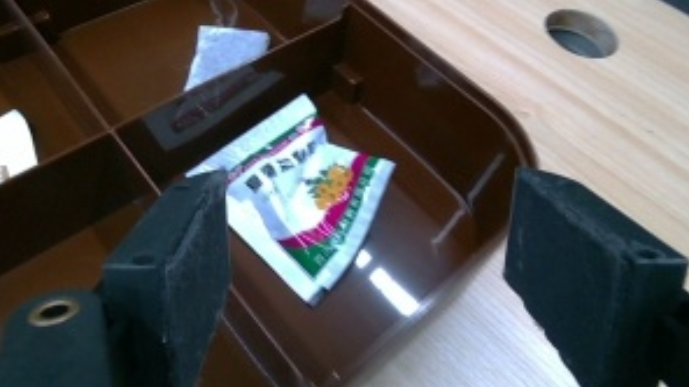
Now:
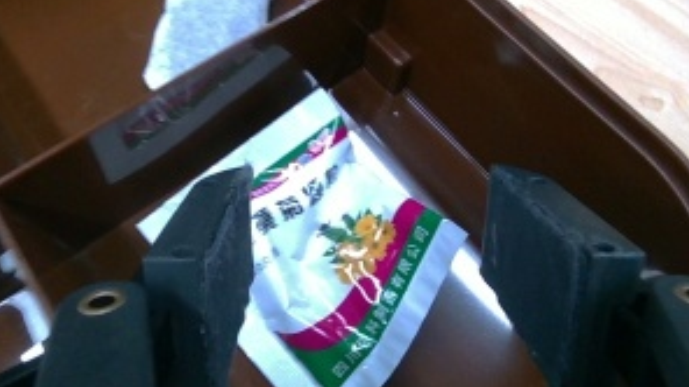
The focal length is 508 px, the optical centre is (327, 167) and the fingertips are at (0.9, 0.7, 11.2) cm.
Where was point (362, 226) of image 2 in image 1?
[332, 173]
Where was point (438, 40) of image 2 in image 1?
[380, 71]
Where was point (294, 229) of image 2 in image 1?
[288, 179]
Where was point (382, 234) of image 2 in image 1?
[344, 176]
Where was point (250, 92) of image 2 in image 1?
[259, 93]
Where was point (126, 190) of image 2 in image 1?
[176, 155]
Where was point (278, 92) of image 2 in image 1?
[275, 97]
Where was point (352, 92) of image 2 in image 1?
[324, 103]
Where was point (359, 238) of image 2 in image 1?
[330, 180]
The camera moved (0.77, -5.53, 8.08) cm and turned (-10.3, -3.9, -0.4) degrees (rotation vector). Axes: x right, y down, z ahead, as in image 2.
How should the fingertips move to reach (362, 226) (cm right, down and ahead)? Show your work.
In image 1: (332, 173)
Lens distortion: small
With the camera's turn undone = (332, 173) rotated by (10.3, 3.9, 0.4) degrees = (367, 81)
Shift in y = 81 - 226 = -145 px
Pixels from centre = 81 - 167 = -86 px
Depth = (focal length × move down - pixels from centre × move ahead) / shift = (508 × (-5.53) - (-86) × 8.08) / (-145) = (-2809.24 - (-694.88)) / (-145) = -2114.36 / (-145) = 14.6 cm
Right of the camera = (x - centre x) × depth / focal length = (362 - 327) × 14.6 / 508 = 1.0 cm
Down from the camera = (y - centre y) × depth / focal length = (226 - 167) × 14.6 / 508 = 1.7 cm
From the fingertips = (right, down, depth) - fingertips = (1.0, 1.7, 14.6) - (0.9, 0.7, 11.2) = (0.1, 1.0, 3.4) cm
Between the fingers? no
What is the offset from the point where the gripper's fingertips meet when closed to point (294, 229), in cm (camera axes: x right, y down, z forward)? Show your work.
In image 1: (288, 179)
Lens distortion: small
With the camera's turn undone = (288, 179) rotated by (10.3, 3.9, 0.4) degrees = (323, 87)
Shift in y = 87 - 229 = -142 px
Pixels from centre = 87 - 167 = -80 px
Depth = (focal length × move down - pixels from centre × move ahead) / shift = (508 × (-5.53) - (-80) × 8.08) / (-142) = (-2809.24 - (-646.4)) / (-142) = -2162.84 / (-142) = 15.2 cm
Right of the camera = (x - centre x) × depth / focal length = (294 - 327) × 15.2 / 508 = -1.0 cm
Down from the camera = (y - centre y) × depth / focal length = (229 - 167) × 15.2 / 508 = 1.9 cm
From the fingertips = (right, down, depth) - fingertips = (-1.0, 1.9, 15.2) - (0.9, 0.7, 11.2) = (-1.9, 1.2, 4.0) cm
Between the fingers? no
